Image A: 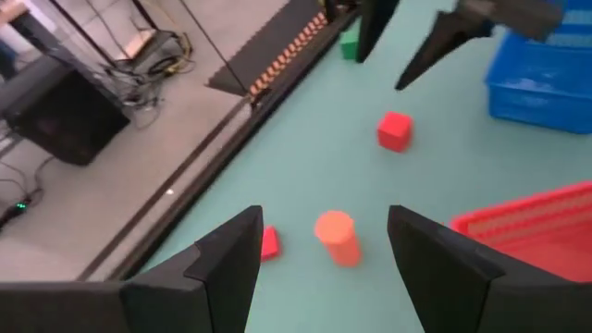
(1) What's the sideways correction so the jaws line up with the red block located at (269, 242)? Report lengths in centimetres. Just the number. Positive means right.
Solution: -4.1
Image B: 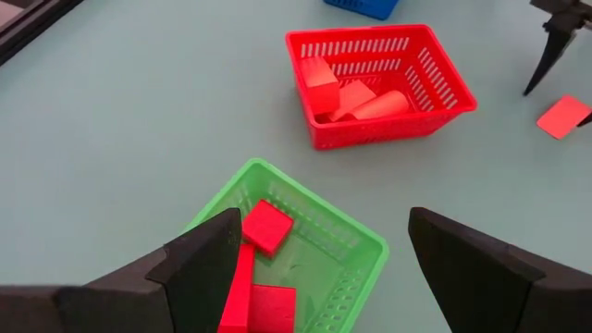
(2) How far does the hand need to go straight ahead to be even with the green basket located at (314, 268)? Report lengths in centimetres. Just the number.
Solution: 9.9
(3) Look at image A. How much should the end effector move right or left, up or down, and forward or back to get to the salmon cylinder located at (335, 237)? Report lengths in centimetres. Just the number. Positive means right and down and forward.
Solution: [+1.9, +7.9, +11.3]
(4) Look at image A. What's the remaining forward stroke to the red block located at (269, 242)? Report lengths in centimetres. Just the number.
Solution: 16.8
